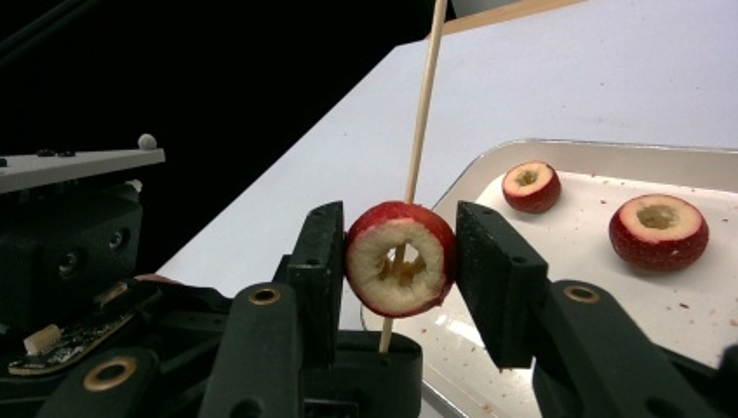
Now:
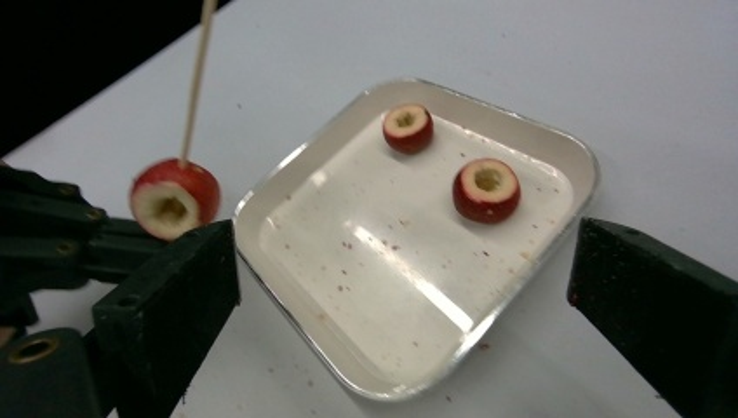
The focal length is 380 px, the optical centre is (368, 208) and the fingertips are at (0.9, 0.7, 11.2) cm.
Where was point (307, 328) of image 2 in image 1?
out of view
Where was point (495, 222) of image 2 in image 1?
[682, 265]
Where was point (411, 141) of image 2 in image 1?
[540, 197]
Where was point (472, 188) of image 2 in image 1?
[640, 229]
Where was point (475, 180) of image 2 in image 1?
[640, 221]
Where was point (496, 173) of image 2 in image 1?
[664, 208]
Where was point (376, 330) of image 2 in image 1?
out of view
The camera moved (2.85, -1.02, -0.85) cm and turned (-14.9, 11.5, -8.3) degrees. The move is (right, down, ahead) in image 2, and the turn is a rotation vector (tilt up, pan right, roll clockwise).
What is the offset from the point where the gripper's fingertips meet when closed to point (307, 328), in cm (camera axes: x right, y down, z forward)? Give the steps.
Match in image 1: out of view, so can't triangulate
Estimated depth ~ 16.8 cm
Right of the camera = (x - centre x) * depth / focal length = (307 - 368) * 16.8 / 380 = -2.7 cm
Down from the camera = (y - centre y) * depth / focal length = (328 - 208) * 16.8 / 380 = 5.3 cm
Offset = (right, down, depth) - fingertips = (-2.7, 5.3, 16.8) - (0.9, 0.7, 11.2) = (-3.6, 4.6, 5.6) cm
Between the fingers? no
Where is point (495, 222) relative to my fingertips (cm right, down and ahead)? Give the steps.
Match in image 1: (682, 265)
Lens distortion: small
Without the rotation = (682, 265) rotated by (14.9, -11.5, 8.3) degrees = (564, 198)
Parallax in x = 564 - 495 = 69 px
Pixels from centre = 564 - 368 = 196 px
Depth = (focal length * move right - pixels from centre * move ahead) / parallax = (380 * 2.85 - 196 * (-0.85)) / 69 = (1083 - (-166.6)) / 69 = 1249.6 / 69 = 18.1 cm
Right of the camera = (x - centre x) * depth / focal length = (495 - 368) * 18.1 / 380 = 6.0 cm
Down from the camera = (y - centre y) * depth / focal length = (222 - 208) * 18.1 / 380 = 0.7 cm
Offset = (right, down, depth) - fingertips = (6.0, 0.7, 18.1) - (0.9, 0.7, 11.2) = (5.1, 0.0, 6.9) cm
Between the fingers? no
